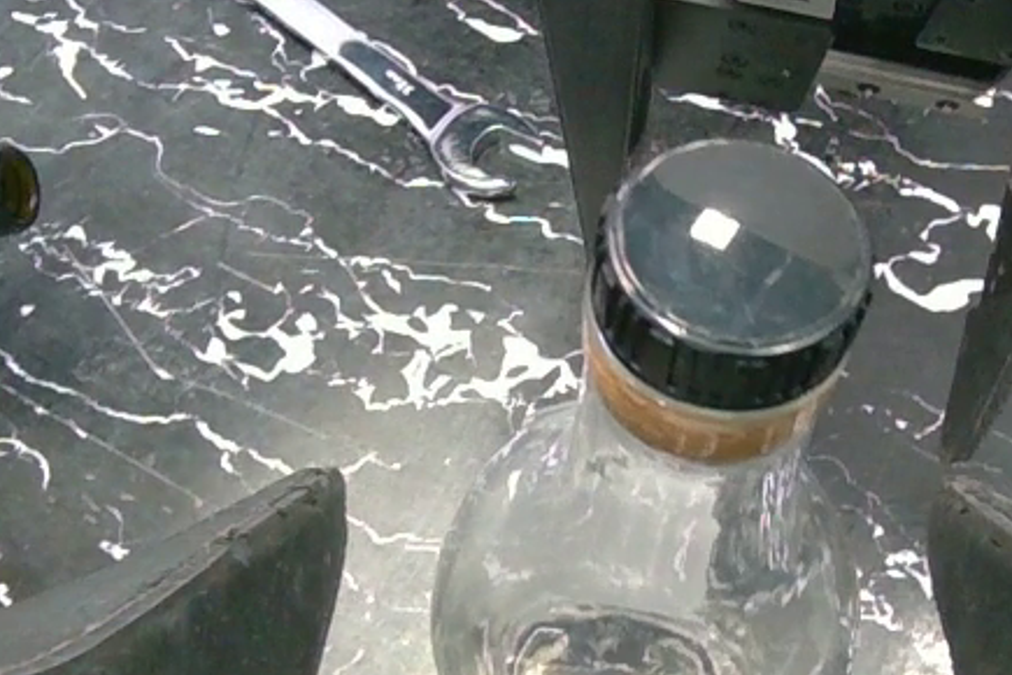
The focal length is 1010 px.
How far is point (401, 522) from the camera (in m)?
0.346
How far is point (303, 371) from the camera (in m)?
0.371
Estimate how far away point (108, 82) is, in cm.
42.9
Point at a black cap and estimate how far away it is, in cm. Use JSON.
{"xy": [731, 254], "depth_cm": 9.9}
